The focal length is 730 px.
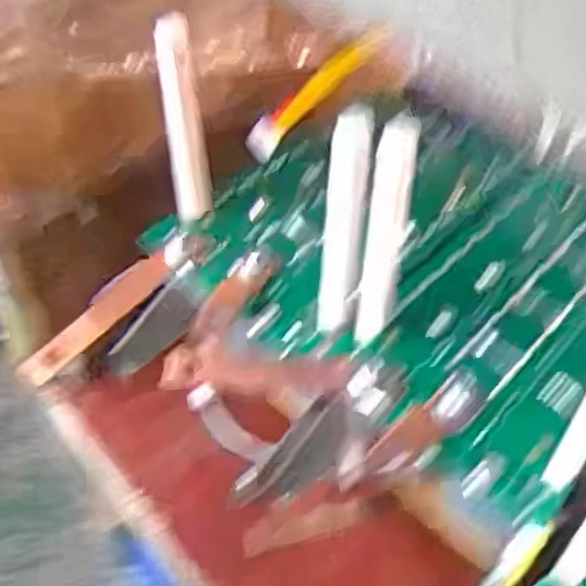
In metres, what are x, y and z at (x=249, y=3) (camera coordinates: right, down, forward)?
(-0.028, -0.189, 0.465)

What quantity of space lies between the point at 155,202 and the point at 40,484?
66.6cm

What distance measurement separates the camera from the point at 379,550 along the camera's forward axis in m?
0.483

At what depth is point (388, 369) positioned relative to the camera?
15.12 inches

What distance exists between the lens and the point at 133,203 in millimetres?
488

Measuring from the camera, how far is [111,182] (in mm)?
475

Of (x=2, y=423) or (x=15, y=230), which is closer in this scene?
(x=15, y=230)

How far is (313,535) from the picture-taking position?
493mm

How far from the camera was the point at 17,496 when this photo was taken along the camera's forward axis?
103.1cm

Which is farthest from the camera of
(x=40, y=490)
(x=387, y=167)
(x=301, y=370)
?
(x=40, y=490)

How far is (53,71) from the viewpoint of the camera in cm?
41.0

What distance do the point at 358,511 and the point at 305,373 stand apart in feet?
0.491

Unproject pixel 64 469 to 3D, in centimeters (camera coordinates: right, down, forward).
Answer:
(-31.0, 23.9, 105.0)

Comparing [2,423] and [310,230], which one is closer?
[310,230]

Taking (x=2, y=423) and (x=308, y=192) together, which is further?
(x=2, y=423)

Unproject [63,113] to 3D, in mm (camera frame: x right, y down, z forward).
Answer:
(-134, -105, 431)

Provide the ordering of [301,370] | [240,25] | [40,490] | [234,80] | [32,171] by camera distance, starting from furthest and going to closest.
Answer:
[40,490] > [234,80] > [240,25] > [32,171] > [301,370]

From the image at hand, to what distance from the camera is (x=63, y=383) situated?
564 mm

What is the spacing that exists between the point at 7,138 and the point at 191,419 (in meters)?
0.247

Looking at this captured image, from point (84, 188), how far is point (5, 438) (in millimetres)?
730

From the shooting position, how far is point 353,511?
0.491 meters

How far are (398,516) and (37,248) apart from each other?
0.939ft

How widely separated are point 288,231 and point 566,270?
0.545 feet
